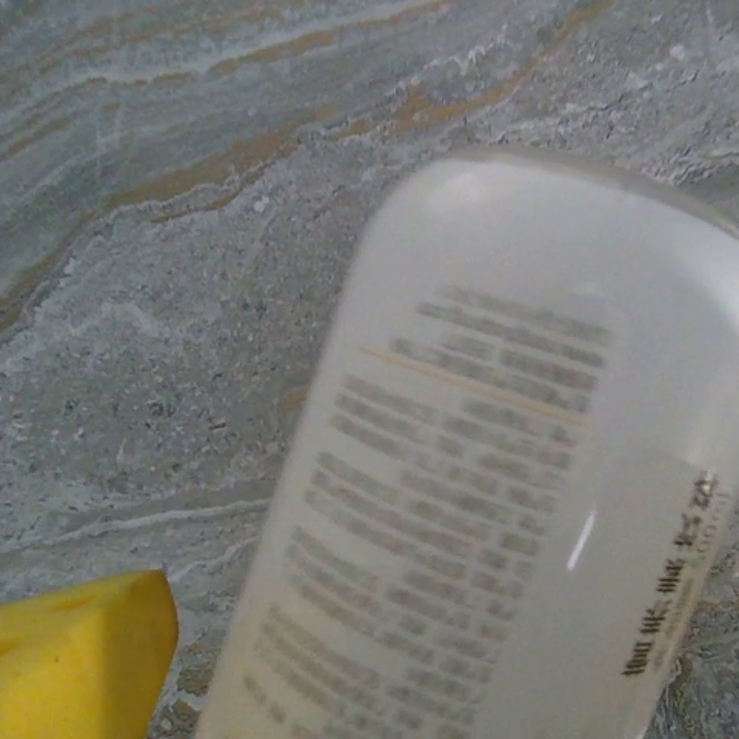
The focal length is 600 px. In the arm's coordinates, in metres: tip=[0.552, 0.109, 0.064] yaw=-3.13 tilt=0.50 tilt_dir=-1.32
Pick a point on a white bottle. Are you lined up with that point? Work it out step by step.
White bottle: pixel (531, 461)
Where the gripper would land: (463, 597)
Error right in the image ≈ 0.011 m
Error up in the image ≈ 0.024 m
Image right, in the arm's axes = (cos(yaw), sin(yaw)) = (cos(-3.13), sin(-3.13)) = (-1.000, -0.012)
Image up, in the arm's axes = (-sin(yaw), cos(yaw)) = (0.012, -1.000)
Move = error right × image right + error up × image up = 0.011 × (-1.000, -0.012) + 0.024 × (0.012, -1.000) = (-0.011, -0.024) m
Target = tip + move = (0.552, 0.109) + (-0.011, -0.024) = (0.541, 0.085) m
Length of the move = √((-0.011)² + (-0.024)²) = 0.026 m
Lined up (within 0.02 m)? 0.026 ≥ 0.02, so no
